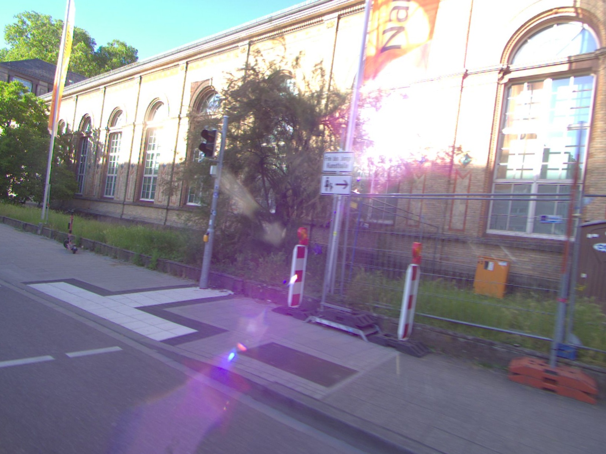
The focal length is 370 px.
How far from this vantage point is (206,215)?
9544mm

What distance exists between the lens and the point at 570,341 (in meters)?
4.42

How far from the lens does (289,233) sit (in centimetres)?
951

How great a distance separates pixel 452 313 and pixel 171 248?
7628 millimetres

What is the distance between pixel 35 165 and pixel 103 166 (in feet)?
12.5

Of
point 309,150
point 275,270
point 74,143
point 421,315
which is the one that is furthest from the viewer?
point 74,143

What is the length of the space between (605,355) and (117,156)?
89.1ft

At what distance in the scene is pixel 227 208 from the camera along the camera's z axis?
9.70 meters

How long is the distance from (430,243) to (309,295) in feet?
17.8

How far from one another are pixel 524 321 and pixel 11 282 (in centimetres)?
880

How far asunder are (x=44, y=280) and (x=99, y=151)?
21.7m

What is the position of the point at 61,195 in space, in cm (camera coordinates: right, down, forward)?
(-1534, -192, 2448)

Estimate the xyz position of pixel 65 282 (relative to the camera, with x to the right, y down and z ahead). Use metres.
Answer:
(-4.68, 1.06, 7.55)

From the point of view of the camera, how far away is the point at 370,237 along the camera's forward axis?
40.5ft

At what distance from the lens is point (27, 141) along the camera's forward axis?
22.5m

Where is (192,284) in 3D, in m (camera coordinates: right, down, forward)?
(-2.41, 1.22, 8.30)

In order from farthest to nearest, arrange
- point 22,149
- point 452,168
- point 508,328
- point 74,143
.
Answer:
point 74,143 > point 22,149 > point 452,168 > point 508,328

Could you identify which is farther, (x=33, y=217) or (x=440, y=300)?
(x=33, y=217)

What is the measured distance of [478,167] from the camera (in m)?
10.4

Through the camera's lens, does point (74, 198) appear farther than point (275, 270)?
Yes

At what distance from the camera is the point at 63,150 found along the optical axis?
28.2 metres

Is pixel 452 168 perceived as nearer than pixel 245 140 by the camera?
No

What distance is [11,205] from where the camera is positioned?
76.6ft
